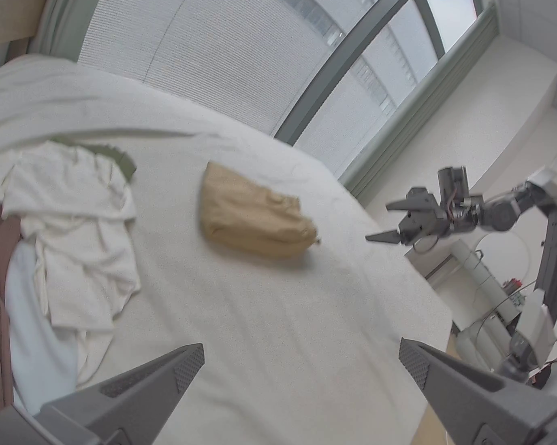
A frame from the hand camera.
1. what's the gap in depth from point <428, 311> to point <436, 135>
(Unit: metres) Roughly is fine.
1.0 metres.
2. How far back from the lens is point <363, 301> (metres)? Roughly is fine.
0.5 metres.
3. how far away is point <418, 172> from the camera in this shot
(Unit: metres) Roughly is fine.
1.7 metres.
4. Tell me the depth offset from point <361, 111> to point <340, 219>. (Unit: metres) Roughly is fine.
-0.7 metres.
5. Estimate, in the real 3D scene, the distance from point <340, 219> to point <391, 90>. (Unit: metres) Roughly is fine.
1.5 metres.
